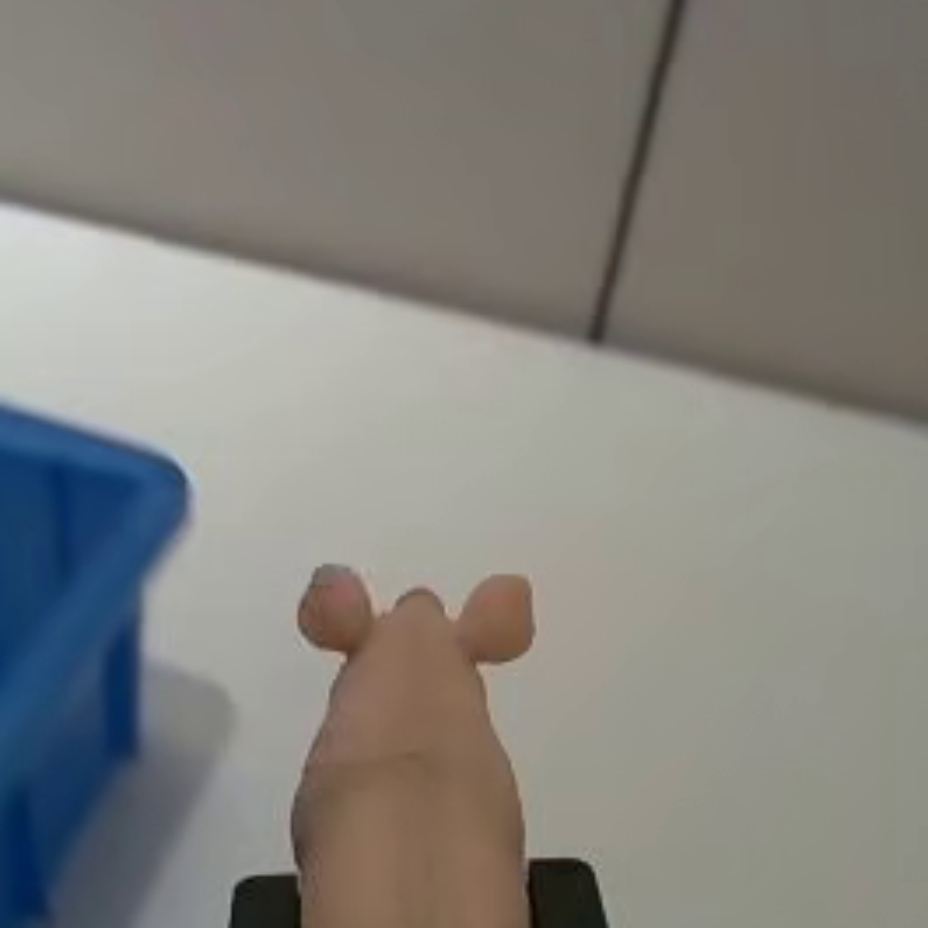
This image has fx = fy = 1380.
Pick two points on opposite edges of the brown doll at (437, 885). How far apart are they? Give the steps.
Actual size ≈ 2.6 cm
Endpoints: (303, 887), (523, 885)
Apparent size = sqrt((523 - 303)^2 + (887 - 885)^2) = 220 px
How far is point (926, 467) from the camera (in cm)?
44.8
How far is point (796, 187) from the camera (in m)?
0.444
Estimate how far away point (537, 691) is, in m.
0.356
